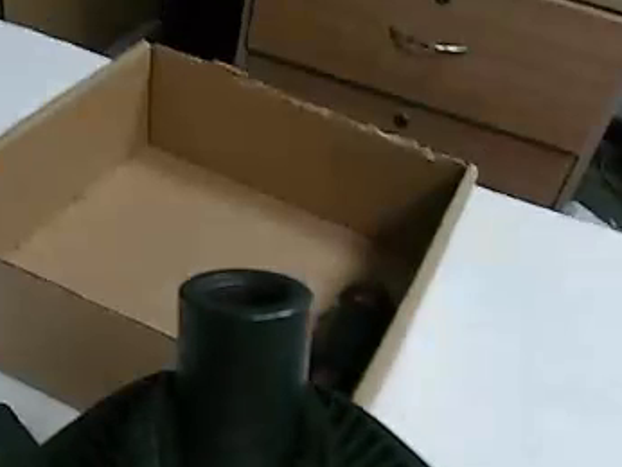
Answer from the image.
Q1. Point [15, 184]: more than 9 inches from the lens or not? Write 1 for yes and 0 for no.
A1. 1

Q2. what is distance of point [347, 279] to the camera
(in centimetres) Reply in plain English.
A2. The distance between the lens and point [347, 279] is 33.2 centimetres.

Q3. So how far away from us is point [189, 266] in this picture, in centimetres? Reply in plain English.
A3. Point [189, 266] has a depth from the camera of 31.3 centimetres.

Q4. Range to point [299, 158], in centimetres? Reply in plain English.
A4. Point [299, 158] appears at a camera distance of 35.3 centimetres.

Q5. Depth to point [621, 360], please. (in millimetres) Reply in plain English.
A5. Point [621, 360] appears at a camera distance of 328 millimetres.

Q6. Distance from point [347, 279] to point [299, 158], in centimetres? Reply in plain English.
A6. As the crow flies, point [299, 158] to point [347, 279] is 5.9 centimetres.

